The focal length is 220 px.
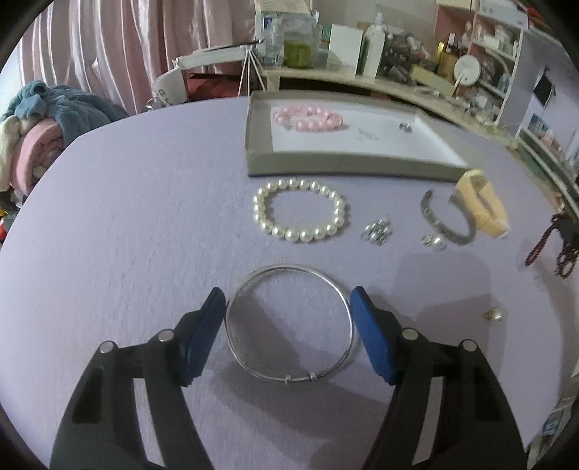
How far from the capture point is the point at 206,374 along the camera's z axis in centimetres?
9.9

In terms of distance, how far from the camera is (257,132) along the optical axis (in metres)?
0.241

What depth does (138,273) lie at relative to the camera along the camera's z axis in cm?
13.3

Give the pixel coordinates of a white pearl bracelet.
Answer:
[300,217]

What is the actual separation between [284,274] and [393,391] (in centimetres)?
10.1

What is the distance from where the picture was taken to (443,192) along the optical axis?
0.666ft

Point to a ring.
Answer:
[405, 127]

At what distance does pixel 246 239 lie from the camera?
0.507 feet

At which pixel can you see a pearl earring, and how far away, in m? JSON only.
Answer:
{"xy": [434, 242], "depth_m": 0.157}

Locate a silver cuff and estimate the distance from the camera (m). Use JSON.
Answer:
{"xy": [445, 224], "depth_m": 0.173}

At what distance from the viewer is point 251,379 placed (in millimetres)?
100

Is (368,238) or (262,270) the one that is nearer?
(262,270)

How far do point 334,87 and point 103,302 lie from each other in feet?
2.731

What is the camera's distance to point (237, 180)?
0.633ft

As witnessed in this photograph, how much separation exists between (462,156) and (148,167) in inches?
18.36

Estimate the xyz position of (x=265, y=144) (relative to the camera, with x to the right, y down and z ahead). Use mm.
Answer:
(-26, -100, 228)

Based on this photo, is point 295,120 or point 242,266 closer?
point 242,266

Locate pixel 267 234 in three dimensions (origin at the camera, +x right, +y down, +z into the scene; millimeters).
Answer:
(-15, -1, 158)

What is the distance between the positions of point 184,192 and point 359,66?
811mm

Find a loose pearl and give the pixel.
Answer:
[494, 315]

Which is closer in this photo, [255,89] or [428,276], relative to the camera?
[428,276]

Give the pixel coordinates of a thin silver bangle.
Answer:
(291, 376)

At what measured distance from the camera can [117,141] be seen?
26.0 centimetres
